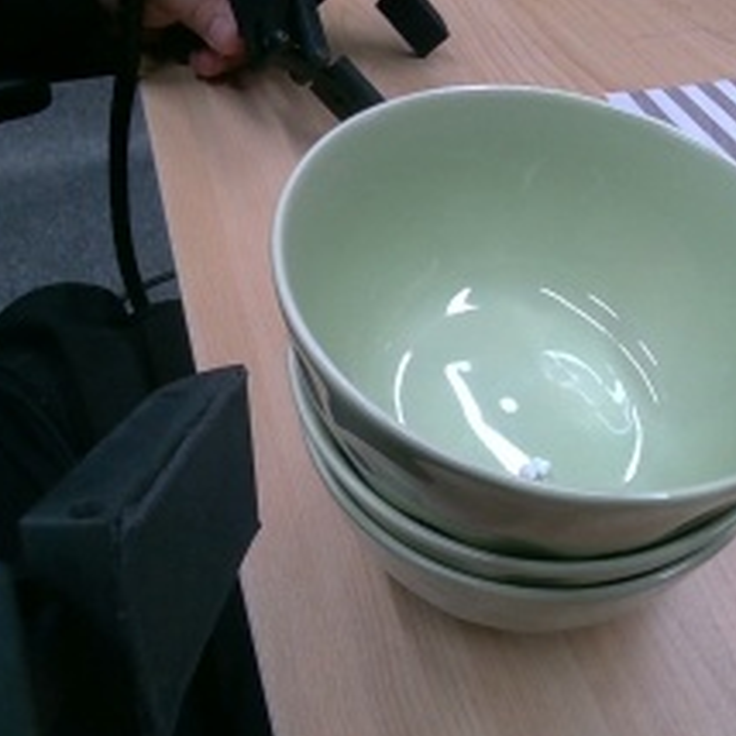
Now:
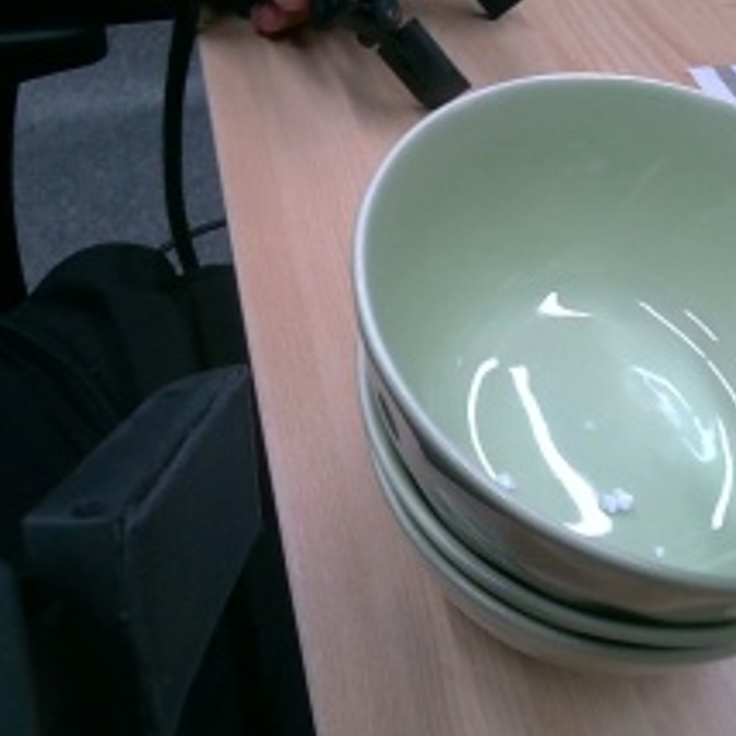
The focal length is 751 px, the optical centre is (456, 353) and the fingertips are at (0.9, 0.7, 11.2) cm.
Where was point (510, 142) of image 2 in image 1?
[422, 147]
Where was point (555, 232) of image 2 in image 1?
[470, 229]
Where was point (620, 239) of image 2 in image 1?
[530, 233]
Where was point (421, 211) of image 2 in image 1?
[337, 213]
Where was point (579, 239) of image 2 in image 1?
[490, 235]
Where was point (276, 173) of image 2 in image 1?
[218, 205]
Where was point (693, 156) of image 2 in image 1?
[587, 153]
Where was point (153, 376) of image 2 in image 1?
[107, 403]
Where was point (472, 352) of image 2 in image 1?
[399, 343]
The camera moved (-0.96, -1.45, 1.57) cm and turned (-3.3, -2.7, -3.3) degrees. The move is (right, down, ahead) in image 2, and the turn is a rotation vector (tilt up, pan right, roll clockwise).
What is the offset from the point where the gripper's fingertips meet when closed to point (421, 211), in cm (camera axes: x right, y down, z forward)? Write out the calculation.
Match in image 1: (337, 213)
Lens distortion: small
With the camera's turn undone = (337, 213) rotated by (3.3, 2.7, 3.3) degrees = (381, 163)
Disparity in y = 163 - 211 = -48 px
Pixels from centre = 163 - 353 = -190 px
Depth = (focal length * move down - pixels from centre * move ahead) / disparity = (751 * (-1.45) - (-190) * 1.57) / (-48) = (-1088.95 - (-298.3)) / (-48) = -790.65 / (-48) = 16.5 cm
Right of the camera = (x - centre x) * depth / focal length = (421 - 456) * 16.5 / 751 = -0.8 cm
Down from the camera = (y - centre y) * depth / focal length = (211 - 353) * 16.5 / 751 = -3.1 cm
Offset = (right, down, depth) - fingertips = (-0.8, -3.1, 16.5) - (0.9, 0.7, 11.2) = (-1.7, -3.8, 5.3) cm
Would the fingertips close on that exact spot? no
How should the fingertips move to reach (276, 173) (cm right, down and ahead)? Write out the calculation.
Match in image 1: (218, 205)
Lens distortion: small
With the camera's turn undone = (218, 205) rotated by (3.3, 2.7, 3.3) degrees = (264, 149)
Disparity in y = 149 - 173 = -24 px
Pixels from centre = 149 - 353 = -204 px
Depth = (focal length * move down - pixels from centre * move ahead) / disparity = (751 * (-1.45) - (-204) * 1.57) / (-24) = (-1088.95 - (-320.28)) / (-24) = -768.67 / (-24) = 32.0 cm
Right of the camera = (x - centre x) * depth / focal length = (276 - 456) * 32.0 / 751 = -7.7 cm
Down from the camera = (y - centre y) * depth / focal length = (173 - 353) * 32.0 / 751 = -7.7 cm
Offset = (right, down, depth) - fingertips = (-7.7, -7.7, 32.0) - (0.9, 0.7, 11.2) = (-8.6, -8.4, 20.8) cm
Would the fingertips close on that exact spot? no
